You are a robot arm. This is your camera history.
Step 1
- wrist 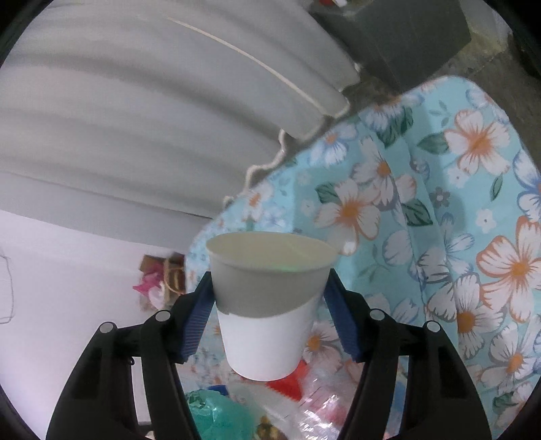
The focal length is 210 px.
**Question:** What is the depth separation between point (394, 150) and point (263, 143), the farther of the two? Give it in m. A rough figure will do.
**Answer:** The gap is 0.90 m.

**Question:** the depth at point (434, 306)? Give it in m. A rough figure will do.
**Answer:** Roughly 0.10 m.

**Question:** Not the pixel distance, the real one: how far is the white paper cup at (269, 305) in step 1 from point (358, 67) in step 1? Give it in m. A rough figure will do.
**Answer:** roughly 1.03 m

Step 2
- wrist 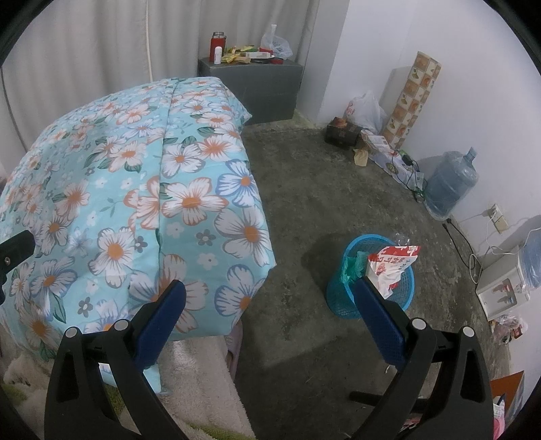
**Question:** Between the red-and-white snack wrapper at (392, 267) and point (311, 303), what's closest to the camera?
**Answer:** Closer: the red-and-white snack wrapper at (392, 267)

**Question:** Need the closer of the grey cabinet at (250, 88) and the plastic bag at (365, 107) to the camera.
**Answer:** the grey cabinet

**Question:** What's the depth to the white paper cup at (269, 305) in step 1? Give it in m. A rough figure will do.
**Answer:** About 0.09 m from the camera.

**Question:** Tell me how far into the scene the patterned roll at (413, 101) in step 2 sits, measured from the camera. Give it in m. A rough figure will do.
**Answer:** 0.89 m from the camera.

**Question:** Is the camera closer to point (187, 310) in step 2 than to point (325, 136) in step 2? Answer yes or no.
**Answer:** yes

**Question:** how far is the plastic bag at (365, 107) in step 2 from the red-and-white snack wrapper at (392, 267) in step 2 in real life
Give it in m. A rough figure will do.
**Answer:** About 1.18 m apart.

